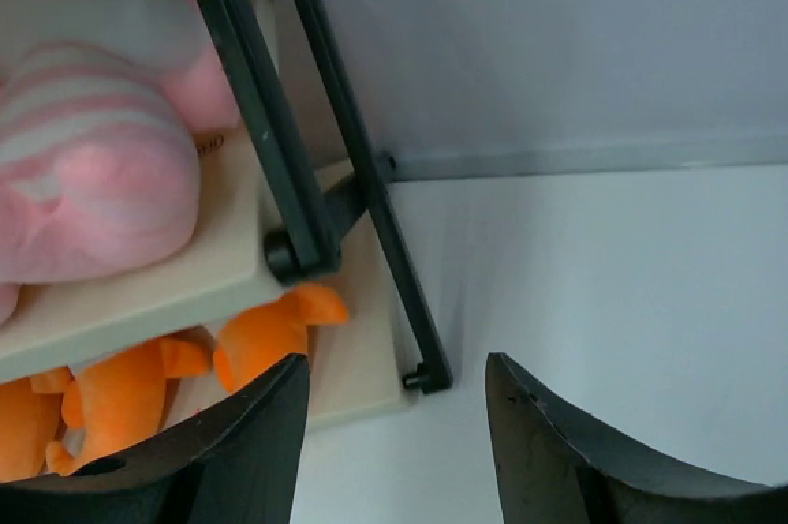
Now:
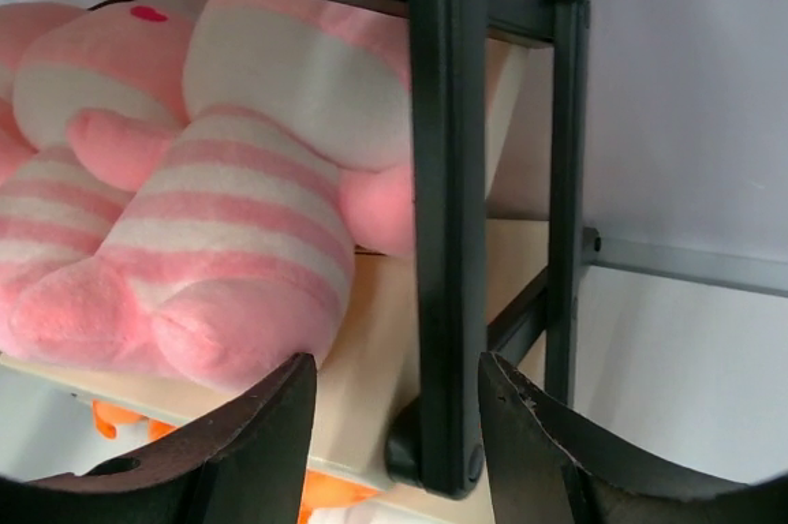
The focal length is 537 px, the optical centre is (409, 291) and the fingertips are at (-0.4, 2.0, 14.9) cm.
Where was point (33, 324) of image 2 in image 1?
out of view
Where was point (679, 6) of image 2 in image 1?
out of view
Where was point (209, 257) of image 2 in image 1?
[79, 138]
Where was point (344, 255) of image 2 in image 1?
[185, 131]
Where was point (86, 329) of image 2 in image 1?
out of view
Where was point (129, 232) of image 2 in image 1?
out of view
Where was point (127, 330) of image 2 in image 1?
[25, 220]
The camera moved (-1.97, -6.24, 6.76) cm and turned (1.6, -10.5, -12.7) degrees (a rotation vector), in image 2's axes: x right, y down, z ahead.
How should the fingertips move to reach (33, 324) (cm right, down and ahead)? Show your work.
Match in image 1: out of view, so can't triangulate
Depth: about 16.2 cm
Right of the camera: about -11.5 cm
Down from the camera: about 1.0 cm
From the fingertips = (right, down, depth) - fingertips = (-11.5, 1.0, 16.2) - (-0.4, 2.0, 14.9) = (-11.1, -1.0, 1.3) cm
Would closing now pinch that exact spot? no
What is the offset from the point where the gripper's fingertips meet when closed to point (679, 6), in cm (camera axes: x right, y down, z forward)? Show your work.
Match in image 1: out of view, so can't triangulate
Depth: about 24.9 cm
Right of the camera: about 12.7 cm
Down from the camera: about -13.4 cm
From the fingertips = (right, down, depth) - fingertips = (12.7, -13.4, 24.9) - (-0.4, 2.0, 14.9) = (13.1, -15.4, 10.0) cm
Would closing now pinch that exact spot? no
